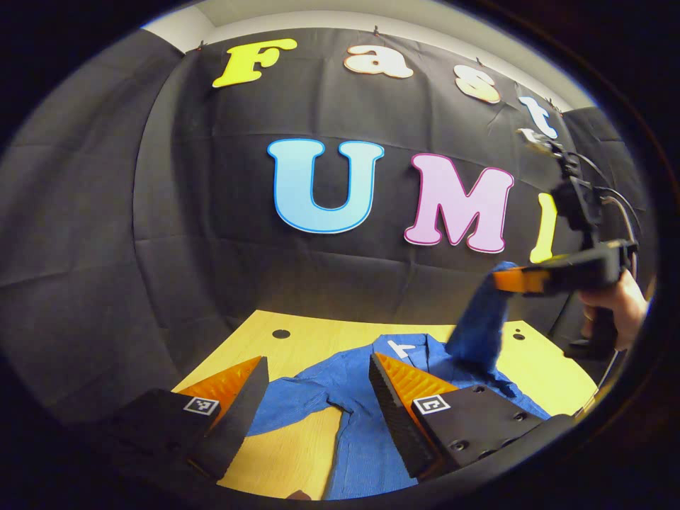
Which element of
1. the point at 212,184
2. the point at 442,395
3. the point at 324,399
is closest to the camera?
the point at 442,395

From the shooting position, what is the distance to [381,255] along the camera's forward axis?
664 mm

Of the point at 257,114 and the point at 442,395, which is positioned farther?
the point at 257,114

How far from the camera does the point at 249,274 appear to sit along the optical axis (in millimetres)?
658

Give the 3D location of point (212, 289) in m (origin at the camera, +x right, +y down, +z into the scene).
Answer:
(-0.423, 0.130, 0.664)

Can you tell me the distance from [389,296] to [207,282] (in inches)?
23.59

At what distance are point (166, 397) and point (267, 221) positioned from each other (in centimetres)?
60.1

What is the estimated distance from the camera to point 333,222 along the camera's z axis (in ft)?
2.038

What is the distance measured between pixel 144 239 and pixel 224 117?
47.6 cm

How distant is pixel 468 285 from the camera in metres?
0.665

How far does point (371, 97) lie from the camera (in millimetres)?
521

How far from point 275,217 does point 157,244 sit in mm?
374

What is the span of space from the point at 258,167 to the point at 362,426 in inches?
29.16

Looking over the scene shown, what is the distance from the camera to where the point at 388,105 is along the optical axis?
52.9 cm

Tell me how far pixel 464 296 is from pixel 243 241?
2.413 ft

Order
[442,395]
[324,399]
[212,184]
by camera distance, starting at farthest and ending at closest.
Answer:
[212,184]
[324,399]
[442,395]

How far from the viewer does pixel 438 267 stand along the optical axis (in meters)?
0.672

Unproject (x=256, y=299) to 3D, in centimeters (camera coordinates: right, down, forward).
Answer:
(-26.8, 16.6, 68.6)

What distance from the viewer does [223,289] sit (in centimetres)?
66.4

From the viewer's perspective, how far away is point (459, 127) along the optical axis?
1.745ft

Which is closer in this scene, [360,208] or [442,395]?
[442,395]

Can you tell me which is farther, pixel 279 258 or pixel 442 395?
pixel 279 258

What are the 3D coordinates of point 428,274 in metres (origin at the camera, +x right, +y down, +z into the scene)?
(0.282, 0.068, 0.683)
